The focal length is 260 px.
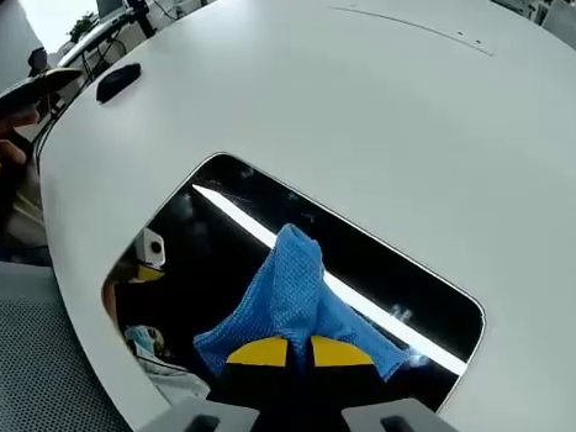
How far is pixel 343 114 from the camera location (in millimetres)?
207

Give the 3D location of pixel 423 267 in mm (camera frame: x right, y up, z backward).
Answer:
(77, -29, -132)

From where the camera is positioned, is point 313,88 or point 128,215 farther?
point 313,88

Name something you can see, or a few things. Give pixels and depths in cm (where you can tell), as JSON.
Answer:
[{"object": "grey mesh chair", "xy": [12, 378]}, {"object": "blue cleaning cloth", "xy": [290, 298], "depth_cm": 10.5}, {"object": "dark rectangular mirror", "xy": [370, 279]}, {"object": "white table", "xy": [370, 106], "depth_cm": 20.8}]

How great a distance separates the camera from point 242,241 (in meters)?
0.161

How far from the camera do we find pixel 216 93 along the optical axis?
262 millimetres

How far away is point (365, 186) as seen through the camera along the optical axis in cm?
16.9

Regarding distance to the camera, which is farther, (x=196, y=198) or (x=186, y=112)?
(x=186, y=112)

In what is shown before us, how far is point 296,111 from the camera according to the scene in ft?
0.717

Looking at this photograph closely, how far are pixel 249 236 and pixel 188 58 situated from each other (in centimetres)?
35.4

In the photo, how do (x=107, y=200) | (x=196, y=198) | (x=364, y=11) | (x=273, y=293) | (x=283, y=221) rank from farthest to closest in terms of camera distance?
(x=364, y=11)
(x=107, y=200)
(x=196, y=198)
(x=283, y=221)
(x=273, y=293)

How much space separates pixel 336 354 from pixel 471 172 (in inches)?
6.54

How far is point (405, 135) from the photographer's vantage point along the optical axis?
18.6 centimetres

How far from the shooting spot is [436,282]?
12.6 cm

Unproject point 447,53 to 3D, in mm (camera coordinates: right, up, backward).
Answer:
(213, 218, -248)

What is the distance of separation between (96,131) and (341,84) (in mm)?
350

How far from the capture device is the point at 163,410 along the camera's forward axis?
119mm

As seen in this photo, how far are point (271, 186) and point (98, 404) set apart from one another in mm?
241
